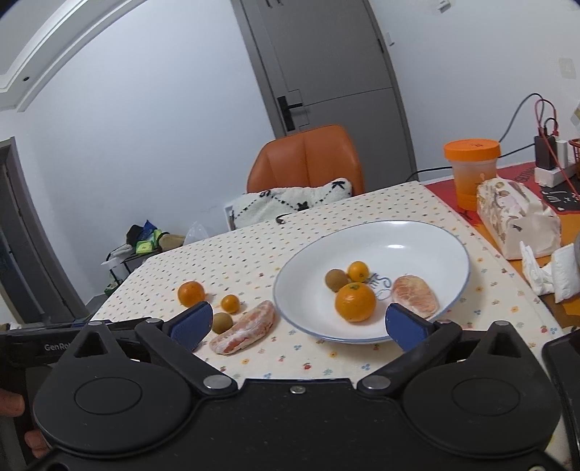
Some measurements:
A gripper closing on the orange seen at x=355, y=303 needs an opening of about 0.037 m.
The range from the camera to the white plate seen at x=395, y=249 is 0.323 m.
